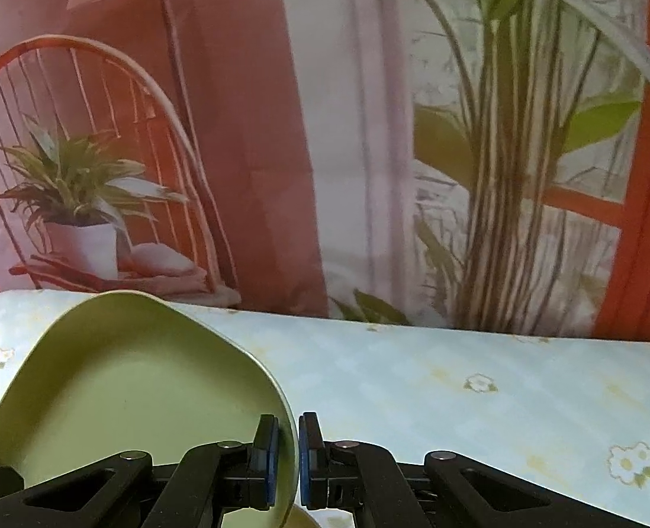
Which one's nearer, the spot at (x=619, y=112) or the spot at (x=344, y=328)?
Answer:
spot at (x=619, y=112)
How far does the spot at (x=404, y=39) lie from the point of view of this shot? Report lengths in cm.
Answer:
30.3
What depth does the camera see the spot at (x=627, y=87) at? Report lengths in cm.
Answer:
25.9
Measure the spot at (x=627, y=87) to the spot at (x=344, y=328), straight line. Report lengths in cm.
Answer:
32.5
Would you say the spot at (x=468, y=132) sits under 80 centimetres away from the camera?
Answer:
Yes
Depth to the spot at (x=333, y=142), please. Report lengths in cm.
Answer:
37.2
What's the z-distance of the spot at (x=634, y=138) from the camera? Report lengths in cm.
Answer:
27.8
